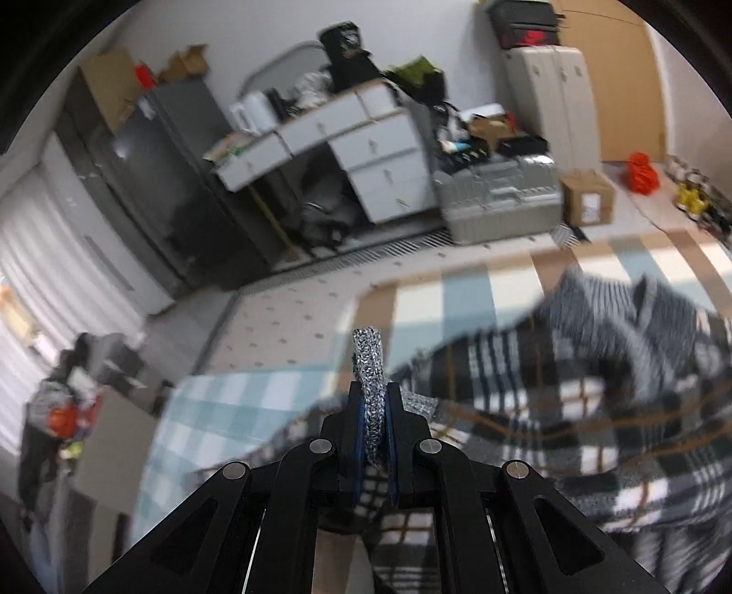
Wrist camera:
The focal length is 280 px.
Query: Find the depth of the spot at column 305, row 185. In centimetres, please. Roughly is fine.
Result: about 149 cm
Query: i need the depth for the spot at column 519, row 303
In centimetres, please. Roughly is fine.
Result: about 29 cm
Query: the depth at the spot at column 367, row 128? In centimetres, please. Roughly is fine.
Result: about 91 cm
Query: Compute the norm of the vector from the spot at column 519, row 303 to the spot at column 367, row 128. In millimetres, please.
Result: about 955 mm
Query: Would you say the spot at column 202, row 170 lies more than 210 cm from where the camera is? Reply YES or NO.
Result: NO
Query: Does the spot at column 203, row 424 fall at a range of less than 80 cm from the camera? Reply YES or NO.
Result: YES
